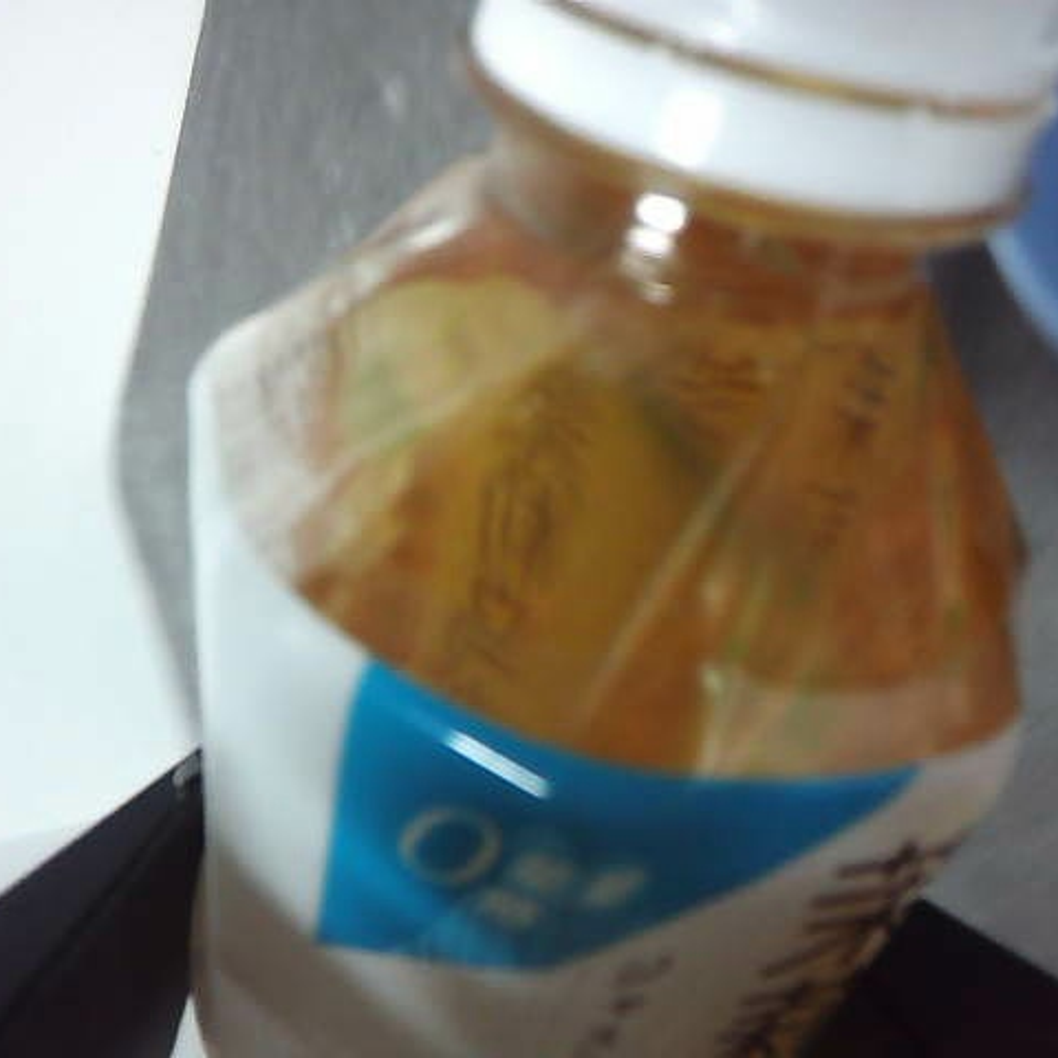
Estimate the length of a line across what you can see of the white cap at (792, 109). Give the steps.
Physical span ~ 14.0 cm
Edge pixels: (534, 109), (1054, 109)
Span in the image = 1054 - 534 = 520 px
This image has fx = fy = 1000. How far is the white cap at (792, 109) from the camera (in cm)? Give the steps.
Distance from the camera = focal length * physical span / span in the image = 1000 * 14.0 / 520 = 26.9 cm
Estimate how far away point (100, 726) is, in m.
0.803
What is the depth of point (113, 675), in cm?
80.7
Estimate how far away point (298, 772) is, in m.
0.087
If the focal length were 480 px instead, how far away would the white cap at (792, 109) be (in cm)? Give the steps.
Distance from the camera = focal length * physical span / span in the image = 480 * 14.0 / 520 = 12.9 cm
